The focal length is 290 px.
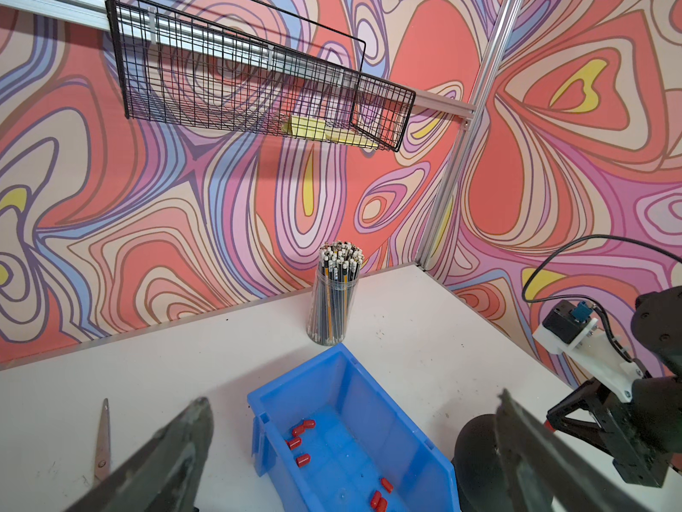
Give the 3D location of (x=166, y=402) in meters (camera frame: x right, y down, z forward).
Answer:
(-0.263, 0.206, 0.443)

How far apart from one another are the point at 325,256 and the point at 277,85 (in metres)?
0.291

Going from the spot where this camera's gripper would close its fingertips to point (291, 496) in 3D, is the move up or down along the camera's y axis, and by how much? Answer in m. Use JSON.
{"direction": "down", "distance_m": 0.203}

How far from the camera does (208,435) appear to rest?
9.9cm

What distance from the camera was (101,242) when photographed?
0.465 meters

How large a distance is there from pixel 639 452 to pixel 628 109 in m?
0.582

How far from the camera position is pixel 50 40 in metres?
0.344

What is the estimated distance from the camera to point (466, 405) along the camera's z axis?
0.523 metres

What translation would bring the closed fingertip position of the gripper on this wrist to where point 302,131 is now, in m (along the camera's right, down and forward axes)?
(-0.052, -0.198, 0.267)

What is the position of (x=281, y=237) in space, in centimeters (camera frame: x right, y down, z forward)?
(-13.2, -3.9, 64.8)

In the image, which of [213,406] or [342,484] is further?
[213,406]

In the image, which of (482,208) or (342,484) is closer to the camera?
(342,484)

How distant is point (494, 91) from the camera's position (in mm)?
725

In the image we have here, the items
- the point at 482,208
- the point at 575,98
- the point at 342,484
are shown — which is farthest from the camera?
the point at 482,208

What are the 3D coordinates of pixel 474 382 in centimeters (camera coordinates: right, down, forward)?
(26.9, 23.7, 56.9)

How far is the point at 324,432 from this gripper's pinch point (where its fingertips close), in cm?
40.4

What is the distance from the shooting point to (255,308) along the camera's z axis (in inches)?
25.15

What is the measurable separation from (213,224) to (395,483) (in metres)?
0.496

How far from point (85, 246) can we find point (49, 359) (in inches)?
6.95

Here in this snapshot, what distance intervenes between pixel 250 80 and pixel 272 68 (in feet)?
0.190

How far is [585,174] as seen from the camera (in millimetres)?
593

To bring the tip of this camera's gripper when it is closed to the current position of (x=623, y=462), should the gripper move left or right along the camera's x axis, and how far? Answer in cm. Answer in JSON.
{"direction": "right", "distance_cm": 26.7}

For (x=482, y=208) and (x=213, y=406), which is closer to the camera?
(x=213, y=406)

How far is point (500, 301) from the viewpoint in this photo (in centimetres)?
78.2

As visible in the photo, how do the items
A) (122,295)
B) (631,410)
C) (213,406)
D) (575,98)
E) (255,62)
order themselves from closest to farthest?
(631,410) < (255,62) < (213,406) < (122,295) < (575,98)

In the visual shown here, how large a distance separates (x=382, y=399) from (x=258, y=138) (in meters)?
0.455

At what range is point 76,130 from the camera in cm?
39.3
